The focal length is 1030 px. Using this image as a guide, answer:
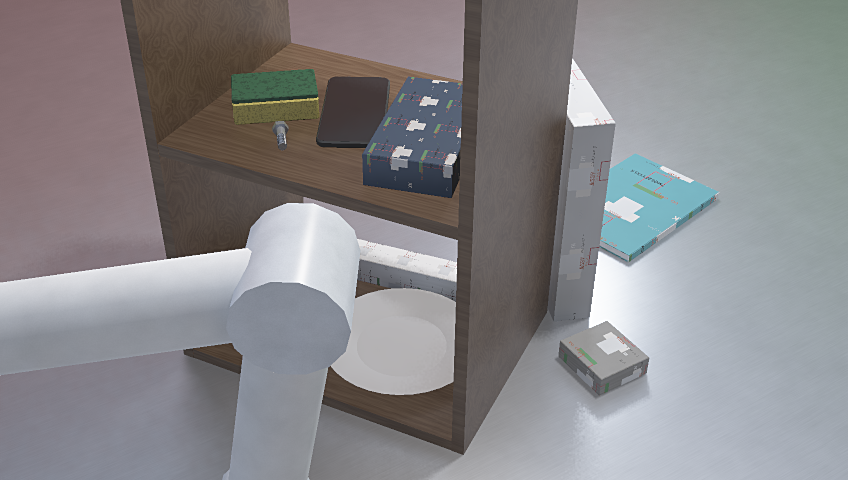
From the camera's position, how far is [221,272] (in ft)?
2.348

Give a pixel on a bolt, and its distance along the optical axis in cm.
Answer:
(280, 133), 112.3 cm

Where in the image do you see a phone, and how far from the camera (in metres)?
(352, 111), 1.171 metres

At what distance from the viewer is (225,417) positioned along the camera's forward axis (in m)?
1.233

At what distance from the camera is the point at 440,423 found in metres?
1.206

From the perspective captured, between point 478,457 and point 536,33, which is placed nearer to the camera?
point 536,33

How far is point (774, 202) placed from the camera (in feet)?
5.272

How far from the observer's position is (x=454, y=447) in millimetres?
1187

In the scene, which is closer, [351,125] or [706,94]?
[351,125]

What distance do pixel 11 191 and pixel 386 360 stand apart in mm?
724

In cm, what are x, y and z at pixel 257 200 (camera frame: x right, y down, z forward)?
(-21.9, -5.2, 135.9)

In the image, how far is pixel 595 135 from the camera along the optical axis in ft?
3.973

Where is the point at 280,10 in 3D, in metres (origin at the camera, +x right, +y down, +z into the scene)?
(-0.179, -0.286, 1.288)

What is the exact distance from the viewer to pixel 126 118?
180.7cm

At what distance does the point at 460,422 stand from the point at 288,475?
0.370 metres

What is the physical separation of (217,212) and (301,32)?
901 mm

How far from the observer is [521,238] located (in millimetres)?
1171

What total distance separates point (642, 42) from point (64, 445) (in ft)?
4.494
